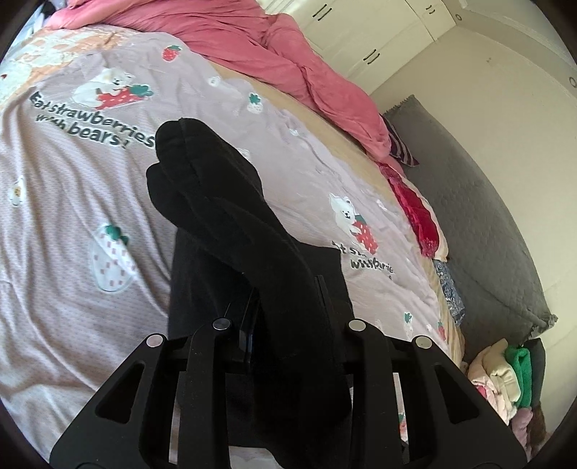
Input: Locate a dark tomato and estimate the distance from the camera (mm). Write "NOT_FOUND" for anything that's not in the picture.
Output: NOT_FOUND
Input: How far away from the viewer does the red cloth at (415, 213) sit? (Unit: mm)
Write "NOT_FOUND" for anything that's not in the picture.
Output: 1016 millimetres
